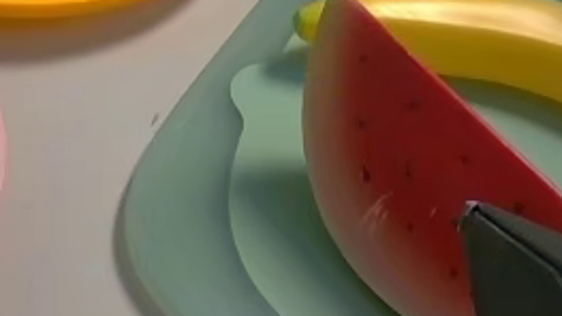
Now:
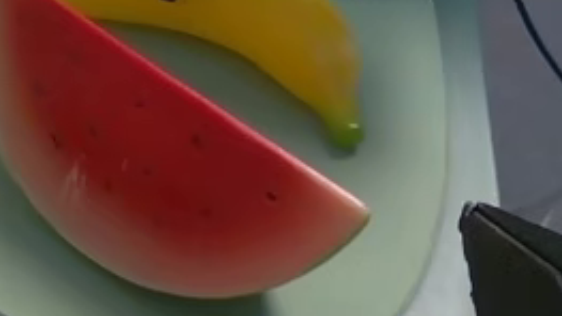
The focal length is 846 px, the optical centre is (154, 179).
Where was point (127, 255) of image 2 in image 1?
[417, 297]
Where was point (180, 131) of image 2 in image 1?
[506, 195]
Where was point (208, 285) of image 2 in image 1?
out of view
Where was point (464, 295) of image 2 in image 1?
out of view
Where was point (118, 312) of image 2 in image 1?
out of view
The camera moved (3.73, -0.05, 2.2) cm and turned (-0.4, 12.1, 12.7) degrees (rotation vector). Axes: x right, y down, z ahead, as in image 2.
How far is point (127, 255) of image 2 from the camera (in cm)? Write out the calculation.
Same point in image 1: (417, 297)
Lens distortion: small
With the camera's turn undone = (417, 297) rotated by (0.4, -12.1, -12.7) degrees = (249, 247)
Shift in x = 249 - 127 = 122 px
Pixels from centre = 249 - 154 = 95 px
Depth = (focal length · move right - pixels from centre · move ahead) / shift = (846 · 3.73 - 95 · 2.2) / 122 = (3155.58 - 209) / 122 = 2946.58 / 122 = 24.2 cm
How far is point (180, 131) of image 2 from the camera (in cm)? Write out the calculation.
Same point in image 1: (506, 195)
Lens distortion: small
With the camera's turn undone = (506, 195) rotated by (0.4, -12.1, -12.7) degrees = (307, 134)
Shift in x = 307 - 180 = 127 px
Pixels from centre = 307 - 154 = 153 px
Depth = (focal length · move right - pixels from centre · move ahead) / shift = (846 · 3.73 - 153 · 2.2) / 127 = (3155.58 - 336.6) / 127 = 2818.98 / 127 = 22.2 cm
